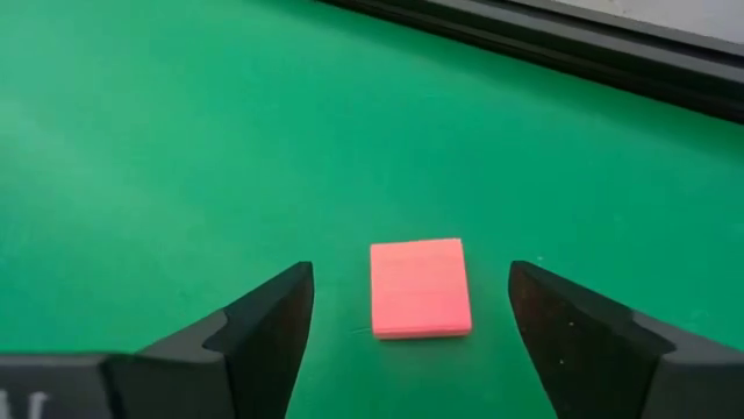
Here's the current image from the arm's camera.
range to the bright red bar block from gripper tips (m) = 0.020
